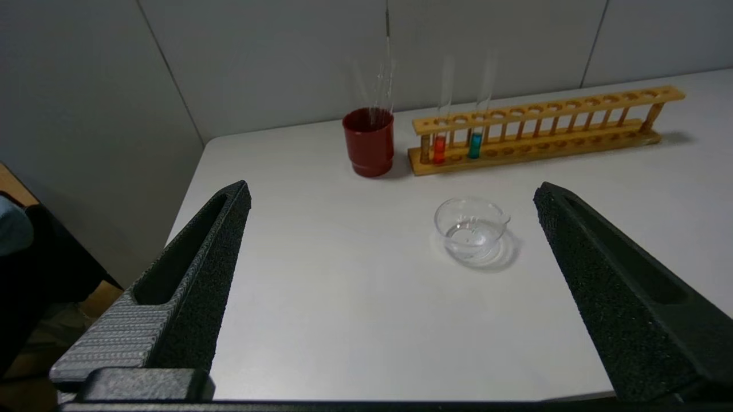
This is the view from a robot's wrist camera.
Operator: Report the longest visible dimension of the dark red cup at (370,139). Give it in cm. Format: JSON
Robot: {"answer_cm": 11}
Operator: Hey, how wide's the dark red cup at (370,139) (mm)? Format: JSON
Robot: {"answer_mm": 72}
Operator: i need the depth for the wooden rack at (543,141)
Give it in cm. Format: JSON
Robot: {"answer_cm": 60}
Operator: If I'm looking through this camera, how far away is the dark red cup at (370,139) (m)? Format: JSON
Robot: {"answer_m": 0.56}
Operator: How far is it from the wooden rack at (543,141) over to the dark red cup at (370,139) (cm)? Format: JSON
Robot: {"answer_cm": 29}
